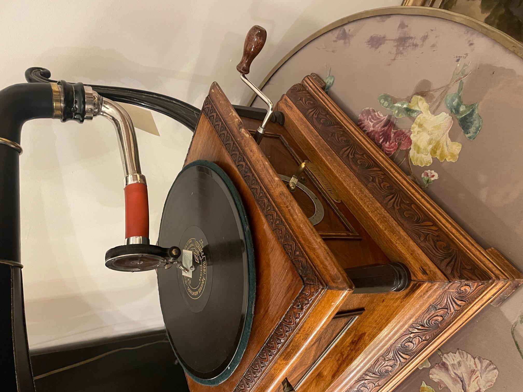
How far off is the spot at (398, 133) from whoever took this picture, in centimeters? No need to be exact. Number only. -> 55
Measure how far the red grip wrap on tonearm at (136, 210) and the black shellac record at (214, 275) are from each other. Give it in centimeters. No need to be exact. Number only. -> 11
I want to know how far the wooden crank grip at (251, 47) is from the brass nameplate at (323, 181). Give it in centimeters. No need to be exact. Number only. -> 19
